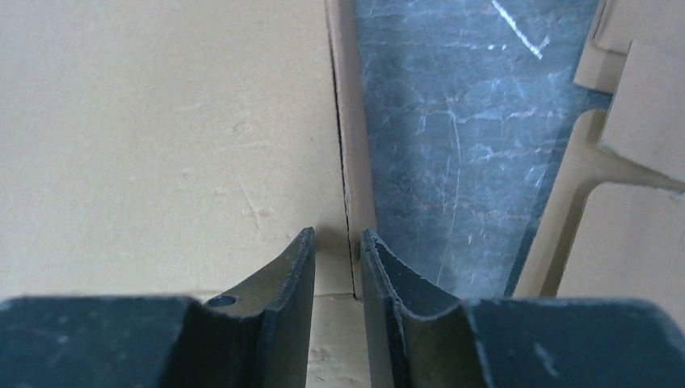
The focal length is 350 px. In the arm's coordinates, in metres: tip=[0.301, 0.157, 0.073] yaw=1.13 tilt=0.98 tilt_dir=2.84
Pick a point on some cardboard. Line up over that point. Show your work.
Cardboard: at (626, 256)
Spot straight below the gripper: (339, 234)
Gap right in the picture ≈ 0.134 m
Gap up in the picture ≈ -0.012 m
Picture right, in the arm's axes = (cos(yaw), sin(yaw)) = (cos(1.13), sin(1.13)) = (0.427, 0.904)
Picture up, in the arm's axes = (-sin(yaw), cos(yaw)) = (-0.904, 0.427)
Move = gap right · picture right + gap up · picture up = 0.134 · (0.427, 0.904) + (-0.012) · (-0.904, 0.427) = (0.068, 0.116) m
Goal = tip + move = (0.301, 0.157) + (0.068, 0.116) = (0.369, 0.273) m
Distance to move = √(0.068² + 0.116²) = 0.134 m
Already lined up (within 0.02 m)? 0.134 ≥ 0.02, so no
